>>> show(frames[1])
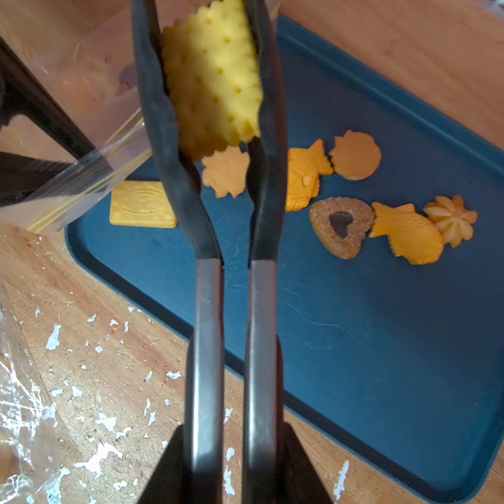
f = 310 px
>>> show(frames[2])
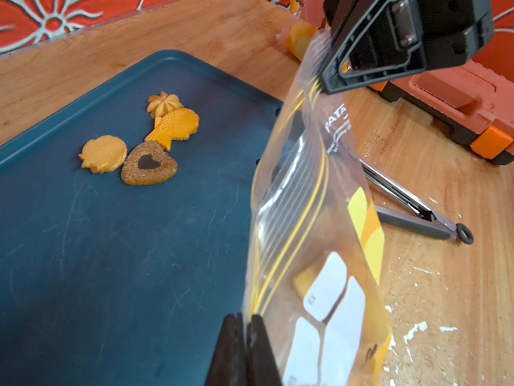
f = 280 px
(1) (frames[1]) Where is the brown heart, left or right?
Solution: Right
